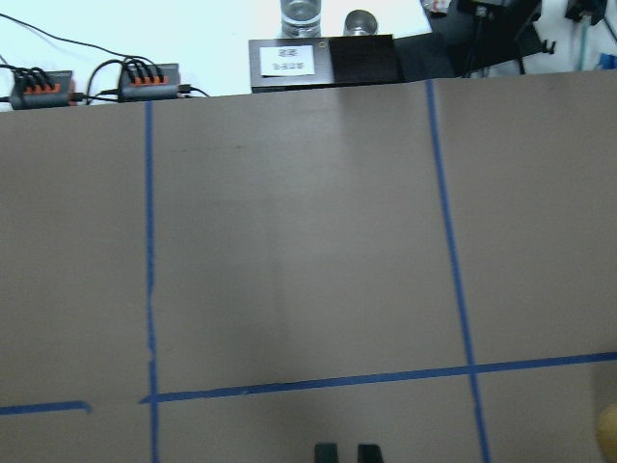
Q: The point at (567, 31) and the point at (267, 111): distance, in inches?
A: As the crow flies, the point at (567, 31) to the point at (267, 111) is 21 in.
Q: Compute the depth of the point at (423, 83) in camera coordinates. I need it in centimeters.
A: Relative to the camera, the point at (423, 83) sits at a depth of 64 cm.
